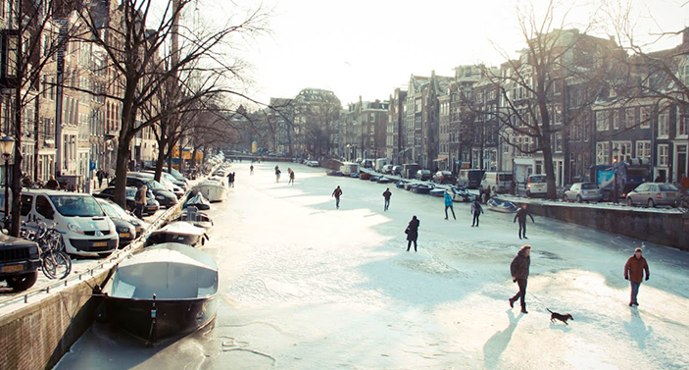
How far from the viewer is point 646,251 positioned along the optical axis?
2956 centimetres

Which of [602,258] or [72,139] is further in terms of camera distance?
[72,139]

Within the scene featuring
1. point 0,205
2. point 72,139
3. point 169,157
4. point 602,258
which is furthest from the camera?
point 169,157

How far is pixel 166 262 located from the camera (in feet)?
55.4

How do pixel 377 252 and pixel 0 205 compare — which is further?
pixel 377 252

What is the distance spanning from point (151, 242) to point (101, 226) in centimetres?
477

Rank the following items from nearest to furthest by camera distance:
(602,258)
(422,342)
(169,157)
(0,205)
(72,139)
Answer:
(422,342)
(0,205)
(602,258)
(72,139)
(169,157)

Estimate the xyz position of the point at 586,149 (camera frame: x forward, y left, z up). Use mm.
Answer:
(60153, -22170, 3230)

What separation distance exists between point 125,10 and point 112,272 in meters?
13.4

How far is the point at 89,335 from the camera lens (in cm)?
1574

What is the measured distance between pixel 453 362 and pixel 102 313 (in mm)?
8957

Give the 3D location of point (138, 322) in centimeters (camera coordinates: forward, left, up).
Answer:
(1511, 469, -313)

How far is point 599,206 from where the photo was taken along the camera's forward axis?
126ft

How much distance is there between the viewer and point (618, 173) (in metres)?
45.6

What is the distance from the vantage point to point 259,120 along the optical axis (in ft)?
92.1

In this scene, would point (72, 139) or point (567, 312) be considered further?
point (72, 139)

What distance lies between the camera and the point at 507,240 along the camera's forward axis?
32.0m

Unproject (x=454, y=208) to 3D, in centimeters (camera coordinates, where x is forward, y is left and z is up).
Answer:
(4985, -831, -178)

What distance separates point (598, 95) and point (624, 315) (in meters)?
43.5

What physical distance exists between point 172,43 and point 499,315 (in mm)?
26694

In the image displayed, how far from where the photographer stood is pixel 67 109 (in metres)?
50.3

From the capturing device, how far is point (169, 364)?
45.6ft

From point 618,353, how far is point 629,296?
6.28 m
